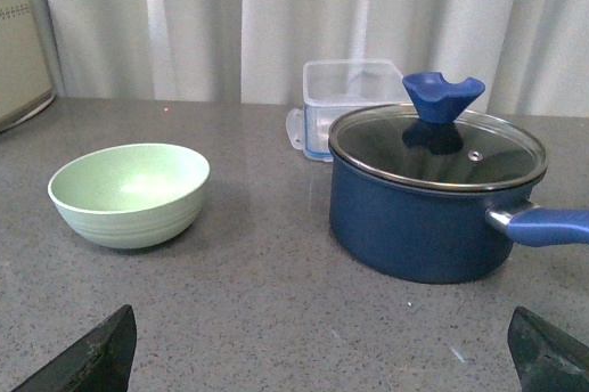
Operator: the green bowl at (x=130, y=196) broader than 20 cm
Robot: no
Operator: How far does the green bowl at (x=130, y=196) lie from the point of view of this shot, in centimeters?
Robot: 43.2 cm
